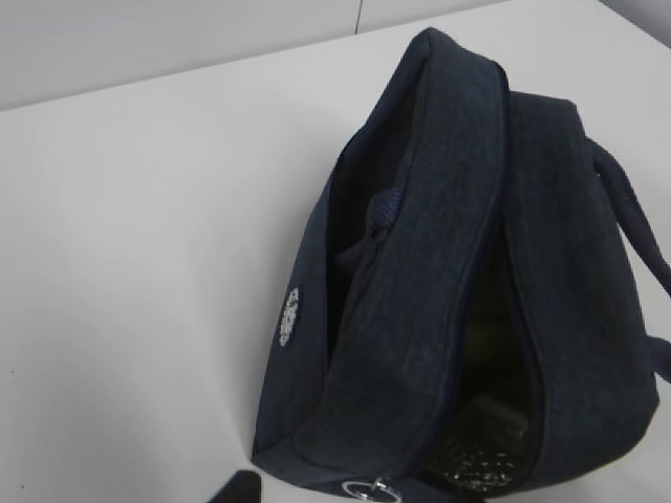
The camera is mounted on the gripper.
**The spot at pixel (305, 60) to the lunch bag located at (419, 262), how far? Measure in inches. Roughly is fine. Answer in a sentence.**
Measured point to point, the spot at pixel (305, 60) and the lunch bag located at (419, 262) are 15 inches apart.

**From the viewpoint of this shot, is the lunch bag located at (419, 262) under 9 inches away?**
Yes

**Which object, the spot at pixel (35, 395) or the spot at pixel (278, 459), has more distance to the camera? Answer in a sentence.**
Seen from the camera, of the spot at pixel (35, 395) and the spot at pixel (278, 459) the further one is the spot at pixel (35, 395).

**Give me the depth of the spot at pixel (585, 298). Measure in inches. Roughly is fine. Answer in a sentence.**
The distance between the camera and the spot at pixel (585, 298) comes out to 8 inches.

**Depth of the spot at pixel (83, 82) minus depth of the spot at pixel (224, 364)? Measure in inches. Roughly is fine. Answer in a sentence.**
Behind the spot at pixel (224, 364), at a greater camera distance, sits the spot at pixel (83, 82), by 5 inches.

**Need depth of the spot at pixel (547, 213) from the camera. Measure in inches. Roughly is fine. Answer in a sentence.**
Along the camera's viewing axis, the spot at pixel (547, 213) is 8 inches out.

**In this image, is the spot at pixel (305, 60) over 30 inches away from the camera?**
No

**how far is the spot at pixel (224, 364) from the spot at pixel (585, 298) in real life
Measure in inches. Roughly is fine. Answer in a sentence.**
The distance from the spot at pixel (585, 298) to the spot at pixel (224, 364) is 9 inches.

